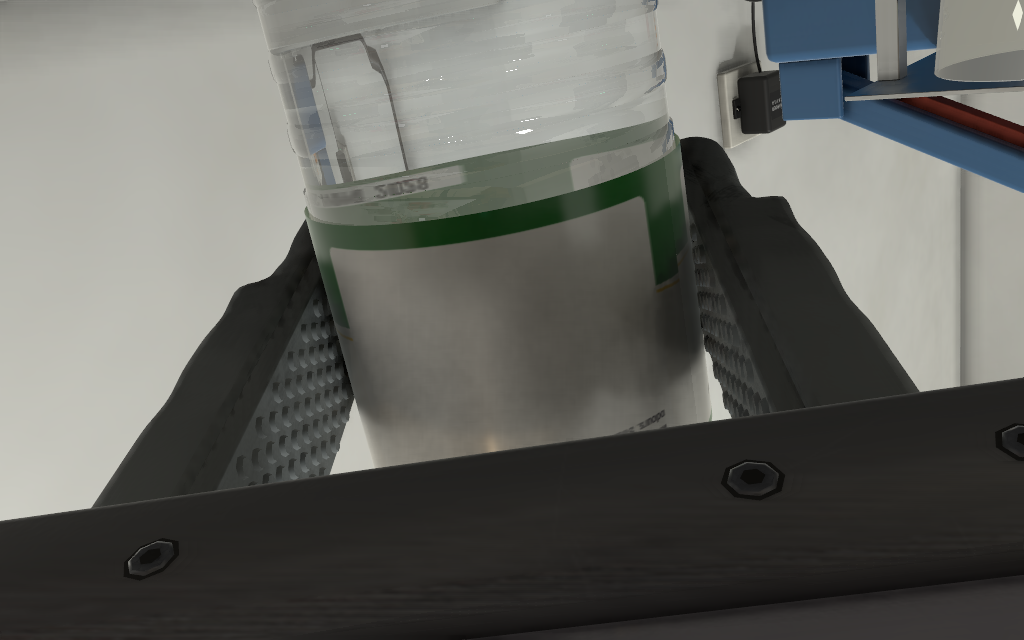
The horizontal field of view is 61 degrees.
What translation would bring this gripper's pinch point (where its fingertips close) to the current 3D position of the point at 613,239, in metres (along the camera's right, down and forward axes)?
(0.013, 0.009, -0.061)

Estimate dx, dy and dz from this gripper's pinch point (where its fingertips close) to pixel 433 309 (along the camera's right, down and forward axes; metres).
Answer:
(-0.013, 0.019, -0.061)

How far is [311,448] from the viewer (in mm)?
133

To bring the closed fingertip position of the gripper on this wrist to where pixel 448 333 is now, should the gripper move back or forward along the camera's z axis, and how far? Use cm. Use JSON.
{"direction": "back", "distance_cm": 6.0}

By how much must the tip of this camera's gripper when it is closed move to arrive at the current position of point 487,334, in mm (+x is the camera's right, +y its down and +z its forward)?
(-5, 23, -61)

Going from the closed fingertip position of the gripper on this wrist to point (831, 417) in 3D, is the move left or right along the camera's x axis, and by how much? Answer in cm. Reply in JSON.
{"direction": "right", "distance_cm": 2.5}

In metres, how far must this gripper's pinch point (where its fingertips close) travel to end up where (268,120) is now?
0.45

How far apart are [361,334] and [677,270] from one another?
0.164 ft

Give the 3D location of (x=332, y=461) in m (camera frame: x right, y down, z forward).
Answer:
(-0.029, 0.023, 0.141)

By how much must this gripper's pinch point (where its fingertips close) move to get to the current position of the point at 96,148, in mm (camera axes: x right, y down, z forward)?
(-245, -80, 325)

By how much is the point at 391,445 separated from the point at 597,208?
5.1 cm

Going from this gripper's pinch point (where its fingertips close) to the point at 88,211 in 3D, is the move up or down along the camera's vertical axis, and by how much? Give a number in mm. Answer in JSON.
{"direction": "up", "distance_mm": 43}

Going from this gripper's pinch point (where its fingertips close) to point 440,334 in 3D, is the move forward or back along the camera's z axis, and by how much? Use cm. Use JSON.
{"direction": "back", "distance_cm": 6.0}

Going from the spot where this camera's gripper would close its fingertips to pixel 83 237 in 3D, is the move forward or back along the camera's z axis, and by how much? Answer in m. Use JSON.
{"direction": "forward", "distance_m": 0.326}

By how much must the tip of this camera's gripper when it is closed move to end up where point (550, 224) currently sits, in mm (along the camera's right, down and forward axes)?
(4, 8, -66)

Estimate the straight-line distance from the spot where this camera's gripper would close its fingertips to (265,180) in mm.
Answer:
447

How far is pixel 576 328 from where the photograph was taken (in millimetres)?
124

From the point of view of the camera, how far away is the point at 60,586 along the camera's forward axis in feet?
0.24

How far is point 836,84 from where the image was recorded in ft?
1.99

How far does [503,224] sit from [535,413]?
2.9 centimetres
